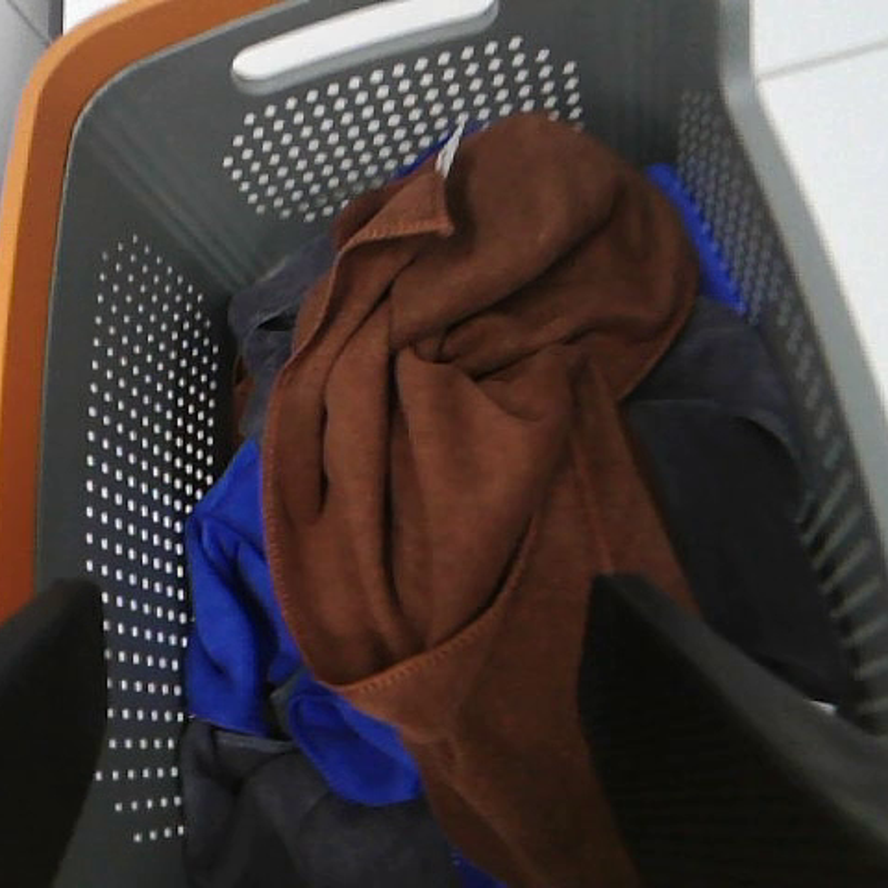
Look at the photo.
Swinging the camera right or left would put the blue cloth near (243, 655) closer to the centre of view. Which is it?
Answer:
Left.
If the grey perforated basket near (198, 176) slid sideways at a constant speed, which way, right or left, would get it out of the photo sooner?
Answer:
Left.
